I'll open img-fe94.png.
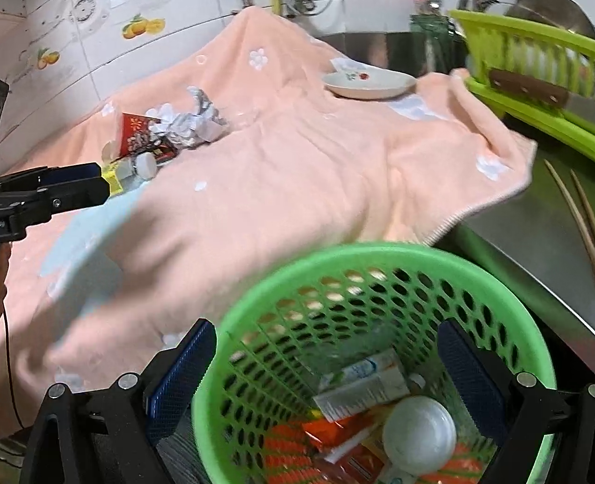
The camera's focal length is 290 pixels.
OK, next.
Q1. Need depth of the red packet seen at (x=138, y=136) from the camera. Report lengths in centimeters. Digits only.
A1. 40.3

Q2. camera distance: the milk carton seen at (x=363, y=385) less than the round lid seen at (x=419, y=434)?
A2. No.

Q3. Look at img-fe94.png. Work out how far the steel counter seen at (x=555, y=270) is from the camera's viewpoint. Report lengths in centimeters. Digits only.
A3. 15.8

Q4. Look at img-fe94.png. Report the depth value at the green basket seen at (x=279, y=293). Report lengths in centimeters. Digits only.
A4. 25.7

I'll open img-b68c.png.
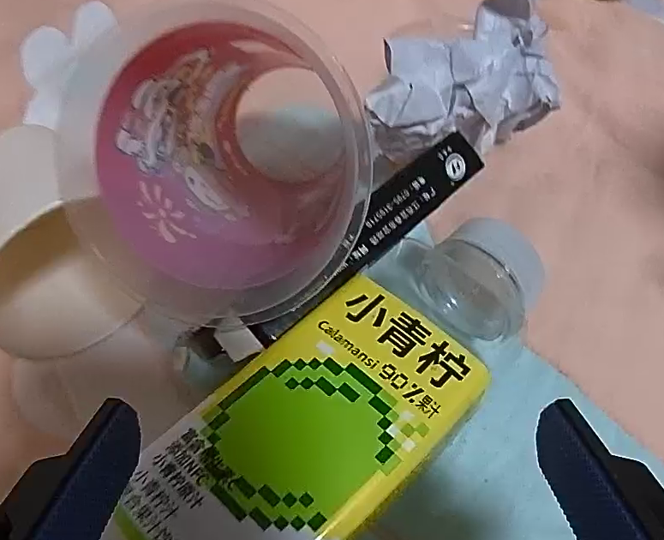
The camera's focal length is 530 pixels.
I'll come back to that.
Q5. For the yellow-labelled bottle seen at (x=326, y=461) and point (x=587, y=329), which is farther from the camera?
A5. point (x=587, y=329)

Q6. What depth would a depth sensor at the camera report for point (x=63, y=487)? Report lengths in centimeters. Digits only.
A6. 7.6

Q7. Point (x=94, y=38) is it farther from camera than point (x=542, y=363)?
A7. Yes.

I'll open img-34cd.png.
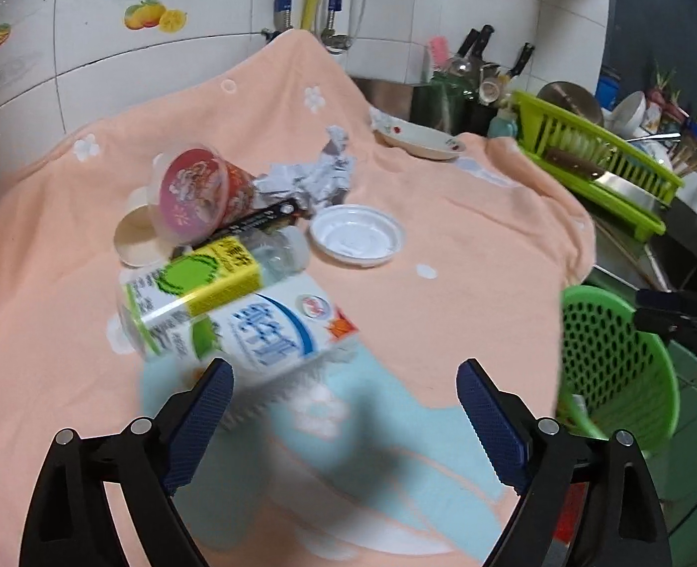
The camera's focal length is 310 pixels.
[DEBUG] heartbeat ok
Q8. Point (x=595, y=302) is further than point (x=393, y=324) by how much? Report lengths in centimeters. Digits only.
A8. 11.0

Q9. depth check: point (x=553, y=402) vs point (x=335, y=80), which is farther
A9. point (x=335, y=80)

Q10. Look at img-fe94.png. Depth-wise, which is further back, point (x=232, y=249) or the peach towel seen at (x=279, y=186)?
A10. peach towel seen at (x=279, y=186)

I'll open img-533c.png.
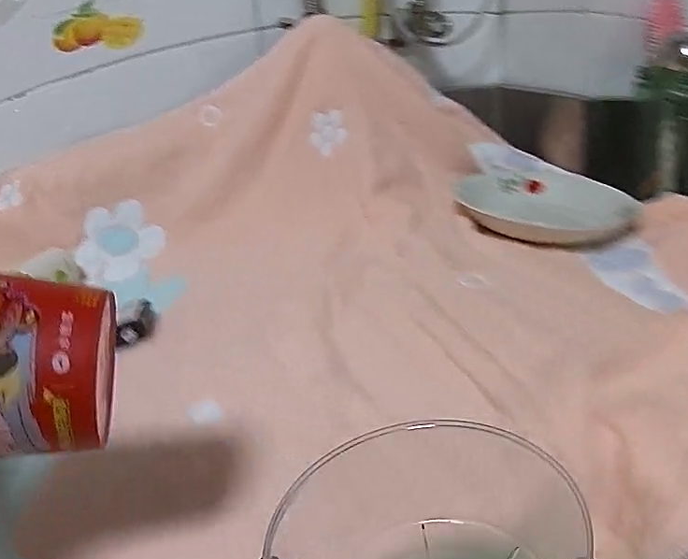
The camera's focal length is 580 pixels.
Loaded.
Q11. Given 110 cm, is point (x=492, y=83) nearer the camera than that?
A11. Yes.

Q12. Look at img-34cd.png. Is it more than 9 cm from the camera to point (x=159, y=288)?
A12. Yes.

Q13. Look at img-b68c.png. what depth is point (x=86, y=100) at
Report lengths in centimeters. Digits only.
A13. 14.0

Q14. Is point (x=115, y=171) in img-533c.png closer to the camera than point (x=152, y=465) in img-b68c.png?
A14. No.

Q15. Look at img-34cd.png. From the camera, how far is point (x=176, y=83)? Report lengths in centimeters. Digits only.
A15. 31.2

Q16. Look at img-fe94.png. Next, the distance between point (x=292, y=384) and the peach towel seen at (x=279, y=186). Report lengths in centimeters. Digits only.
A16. 22.7

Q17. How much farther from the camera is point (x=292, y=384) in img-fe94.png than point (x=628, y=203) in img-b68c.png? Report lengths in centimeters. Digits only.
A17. 7.9

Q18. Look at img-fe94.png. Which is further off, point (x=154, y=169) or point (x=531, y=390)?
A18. point (x=154, y=169)

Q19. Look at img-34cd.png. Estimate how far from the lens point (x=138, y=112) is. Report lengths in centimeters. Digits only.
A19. 27.4

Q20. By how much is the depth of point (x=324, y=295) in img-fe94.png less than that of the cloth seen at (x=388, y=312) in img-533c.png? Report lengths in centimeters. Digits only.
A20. 11.5

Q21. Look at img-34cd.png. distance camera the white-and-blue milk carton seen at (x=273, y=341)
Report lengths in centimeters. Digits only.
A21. 17.6

